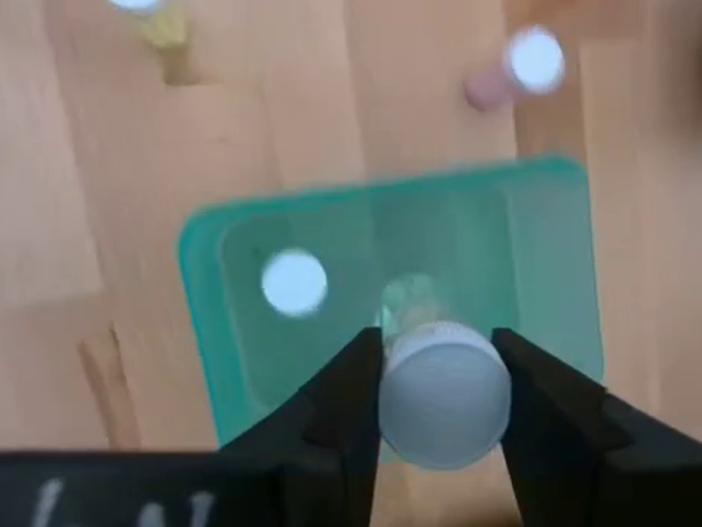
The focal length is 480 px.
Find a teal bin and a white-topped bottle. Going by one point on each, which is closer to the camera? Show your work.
Teal bin: at (484, 227), depth ≈ 29.0 cm
White-topped bottle: at (527, 73), depth ≈ 21.8 cm
Comparison: 21.8 < 29.0
Closer to the camera: white-topped bottle
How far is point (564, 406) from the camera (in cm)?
6.8
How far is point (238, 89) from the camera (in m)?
0.246
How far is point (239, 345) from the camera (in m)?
0.262
